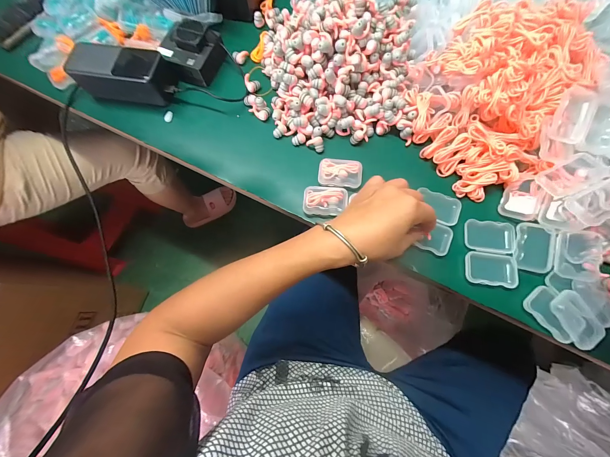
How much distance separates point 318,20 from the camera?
321mm

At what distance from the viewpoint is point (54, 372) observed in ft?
1.996

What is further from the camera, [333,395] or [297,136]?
[297,136]

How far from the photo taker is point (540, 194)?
1.005ft

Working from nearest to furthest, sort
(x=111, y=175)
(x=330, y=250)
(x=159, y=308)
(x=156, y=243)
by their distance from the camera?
(x=330, y=250), (x=159, y=308), (x=111, y=175), (x=156, y=243)

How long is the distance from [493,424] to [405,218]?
1.358ft

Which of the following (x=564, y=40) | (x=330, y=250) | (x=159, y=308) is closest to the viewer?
(x=330, y=250)

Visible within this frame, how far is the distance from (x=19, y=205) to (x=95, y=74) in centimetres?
39.5

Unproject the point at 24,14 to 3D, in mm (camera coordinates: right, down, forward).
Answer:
(-459, -351, 425)

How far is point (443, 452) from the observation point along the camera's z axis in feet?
1.078

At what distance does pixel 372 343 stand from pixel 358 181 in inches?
12.92

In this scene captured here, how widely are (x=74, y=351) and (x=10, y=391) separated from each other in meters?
0.116

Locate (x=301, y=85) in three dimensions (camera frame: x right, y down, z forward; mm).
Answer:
(-5, -192, 349)

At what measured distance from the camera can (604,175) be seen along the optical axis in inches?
10.88

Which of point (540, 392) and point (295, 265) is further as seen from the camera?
point (540, 392)

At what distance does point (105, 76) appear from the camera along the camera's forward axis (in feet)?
1.113

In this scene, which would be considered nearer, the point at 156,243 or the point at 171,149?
the point at 171,149

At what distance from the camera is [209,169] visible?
355mm

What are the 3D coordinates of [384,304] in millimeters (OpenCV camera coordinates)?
(291, 278, 949)

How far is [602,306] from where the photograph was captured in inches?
11.00

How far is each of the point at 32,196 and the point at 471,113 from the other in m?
0.814

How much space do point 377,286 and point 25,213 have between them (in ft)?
3.263

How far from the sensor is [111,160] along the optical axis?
0.626m
